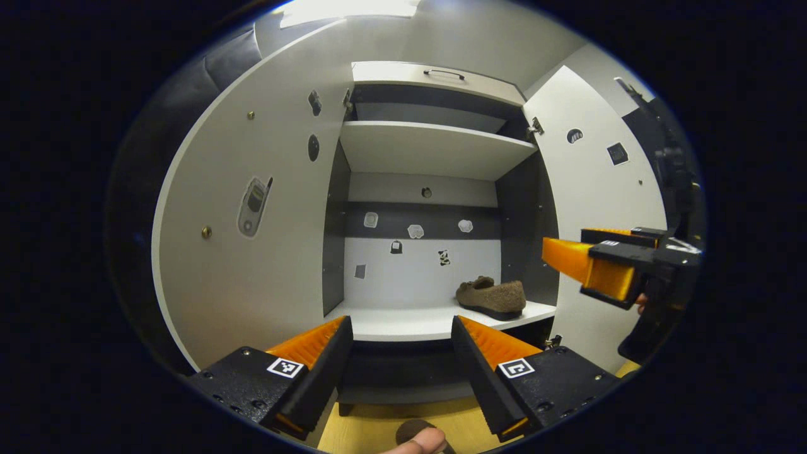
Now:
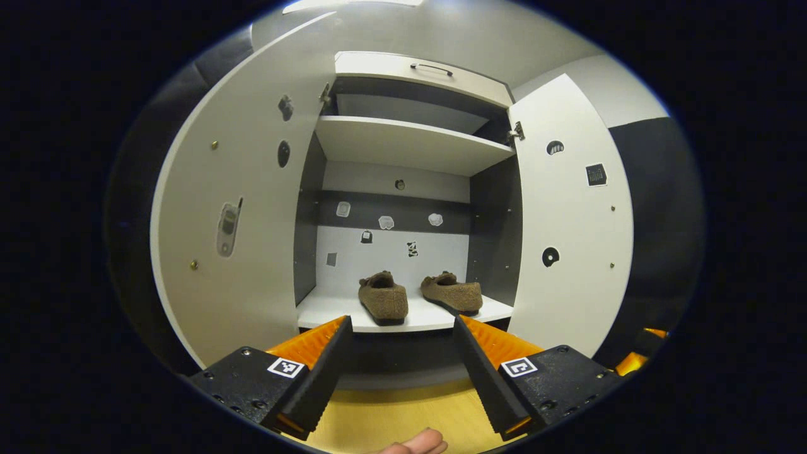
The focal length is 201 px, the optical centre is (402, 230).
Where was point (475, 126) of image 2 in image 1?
[494, 128]
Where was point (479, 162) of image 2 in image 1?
[502, 163]
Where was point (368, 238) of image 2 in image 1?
[398, 248]
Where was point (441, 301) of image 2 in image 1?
[480, 305]
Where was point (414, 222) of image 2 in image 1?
[444, 230]
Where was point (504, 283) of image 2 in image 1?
[541, 285]
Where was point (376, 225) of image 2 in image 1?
[406, 234]
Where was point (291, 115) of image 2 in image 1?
[319, 112]
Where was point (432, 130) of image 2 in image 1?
[455, 131]
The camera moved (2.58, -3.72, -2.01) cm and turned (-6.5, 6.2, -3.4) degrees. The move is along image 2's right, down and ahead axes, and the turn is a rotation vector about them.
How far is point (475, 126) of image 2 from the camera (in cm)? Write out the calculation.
In image 1: (494, 128)
Lens distortion: too large to triangulate
Estimated depth ≈ 54.2 cm
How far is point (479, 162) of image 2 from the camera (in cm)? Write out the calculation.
In image 1: (502, 163)
Lens distortion: too large to triangulate
Estimated depth ≈ 50.4 cm
